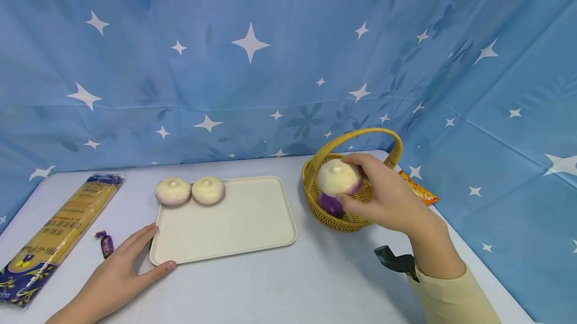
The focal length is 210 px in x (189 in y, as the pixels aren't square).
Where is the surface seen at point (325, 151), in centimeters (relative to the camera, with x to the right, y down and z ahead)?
(7.8, -2.3, 40.6)

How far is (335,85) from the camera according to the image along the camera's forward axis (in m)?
0.496

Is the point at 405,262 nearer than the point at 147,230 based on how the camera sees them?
Yes

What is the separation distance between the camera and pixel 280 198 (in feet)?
1.808

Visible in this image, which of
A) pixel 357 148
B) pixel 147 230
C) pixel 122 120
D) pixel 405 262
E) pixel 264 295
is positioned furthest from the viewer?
pixel 357 148

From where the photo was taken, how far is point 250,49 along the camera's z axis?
0.372 meters

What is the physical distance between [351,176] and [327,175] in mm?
38

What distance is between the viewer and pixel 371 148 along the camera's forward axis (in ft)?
2.414

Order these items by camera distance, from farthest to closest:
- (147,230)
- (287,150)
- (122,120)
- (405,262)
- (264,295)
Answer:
(287,150) > (122,120) > (147,230) > (264,295) > (405,262)

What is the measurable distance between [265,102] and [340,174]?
0.800 feet

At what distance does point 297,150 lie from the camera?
65.9cm

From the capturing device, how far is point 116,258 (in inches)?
14.38

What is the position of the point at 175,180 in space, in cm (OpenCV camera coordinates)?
(-25.7, 4.7, 49.7)

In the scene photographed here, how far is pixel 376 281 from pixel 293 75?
19.40 inches

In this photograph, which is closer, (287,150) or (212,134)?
(212,134)

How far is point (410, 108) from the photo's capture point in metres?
0.606

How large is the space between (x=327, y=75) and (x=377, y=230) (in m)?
0.426

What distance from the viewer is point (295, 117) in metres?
0.543

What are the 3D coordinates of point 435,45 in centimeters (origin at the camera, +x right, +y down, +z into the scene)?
(33.8, -29.3, 47.7)

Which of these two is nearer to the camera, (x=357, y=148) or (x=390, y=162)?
(x=390, y=162)

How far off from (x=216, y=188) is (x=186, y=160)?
0.571 feet

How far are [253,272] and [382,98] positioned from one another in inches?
22.15

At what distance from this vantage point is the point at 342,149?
73.4cm
